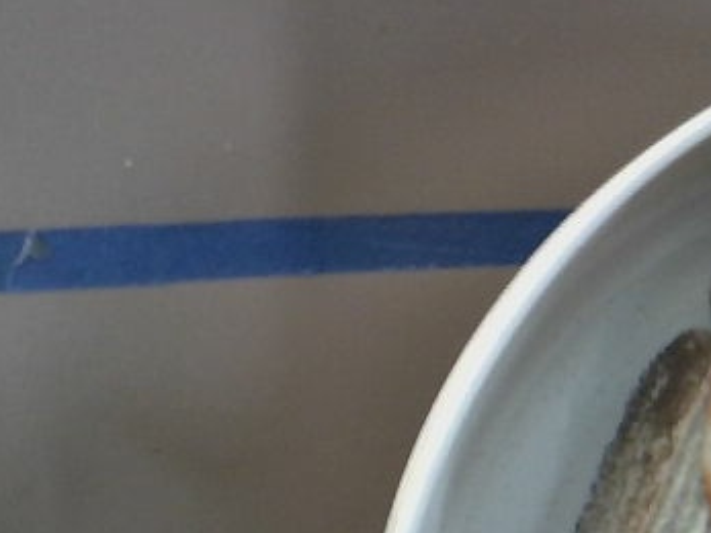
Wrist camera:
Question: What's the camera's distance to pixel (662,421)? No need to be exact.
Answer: 7 in

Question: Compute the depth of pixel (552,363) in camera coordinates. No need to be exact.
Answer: 6 in

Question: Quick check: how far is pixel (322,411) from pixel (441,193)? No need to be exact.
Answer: 2 in

